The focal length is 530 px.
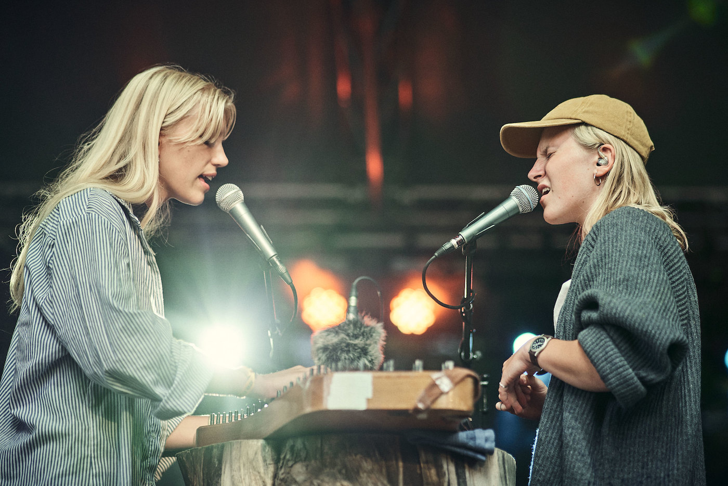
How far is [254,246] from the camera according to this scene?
7.72 feet

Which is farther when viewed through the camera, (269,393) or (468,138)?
(468,138)

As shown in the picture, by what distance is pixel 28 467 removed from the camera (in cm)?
143

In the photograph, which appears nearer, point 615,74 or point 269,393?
point 269,393

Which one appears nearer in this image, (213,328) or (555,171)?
(555,171)

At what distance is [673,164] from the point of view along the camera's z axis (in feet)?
17.6

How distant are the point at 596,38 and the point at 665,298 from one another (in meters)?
3.26

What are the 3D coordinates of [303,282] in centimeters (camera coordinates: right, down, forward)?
(-75, 48, 651)

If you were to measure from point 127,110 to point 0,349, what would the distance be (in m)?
4.30

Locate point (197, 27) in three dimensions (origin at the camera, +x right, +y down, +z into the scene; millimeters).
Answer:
(-1227, -1587, 3883)

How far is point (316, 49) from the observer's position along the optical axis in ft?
13.6

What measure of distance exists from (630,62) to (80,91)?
4.39 meters

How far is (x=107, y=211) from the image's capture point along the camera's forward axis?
5.20 ft

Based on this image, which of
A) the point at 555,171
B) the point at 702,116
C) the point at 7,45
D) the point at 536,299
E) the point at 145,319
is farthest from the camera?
the point at 536,299

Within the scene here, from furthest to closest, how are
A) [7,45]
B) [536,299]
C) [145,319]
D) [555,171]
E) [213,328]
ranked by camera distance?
[536,299] → [213,328] → [7,45] → [555,171] → [145,319]

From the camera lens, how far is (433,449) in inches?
58.3

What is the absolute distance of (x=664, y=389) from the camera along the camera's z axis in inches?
58.7

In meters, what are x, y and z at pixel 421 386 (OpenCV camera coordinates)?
(0.14, 0.35, 1.30)

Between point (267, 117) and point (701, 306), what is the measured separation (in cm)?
555

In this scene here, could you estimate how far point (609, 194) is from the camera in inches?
71.9

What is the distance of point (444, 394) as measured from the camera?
51.2 inches

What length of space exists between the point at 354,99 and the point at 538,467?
11.7 ft

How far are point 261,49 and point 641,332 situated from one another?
11.9ft
